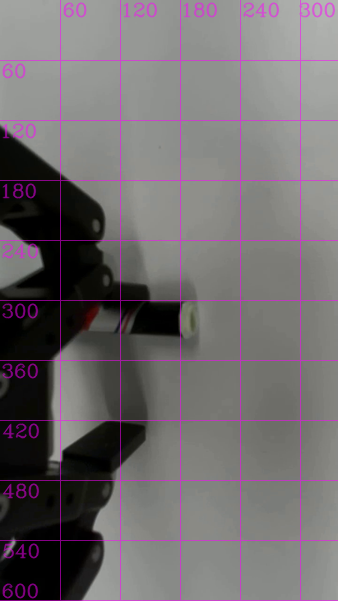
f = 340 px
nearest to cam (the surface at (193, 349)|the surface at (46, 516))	surface at (46, 516)
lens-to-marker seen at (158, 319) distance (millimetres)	148
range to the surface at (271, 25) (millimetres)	140
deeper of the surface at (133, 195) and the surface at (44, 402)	surface at (133, 195)
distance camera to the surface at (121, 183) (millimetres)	169
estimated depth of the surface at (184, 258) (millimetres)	158
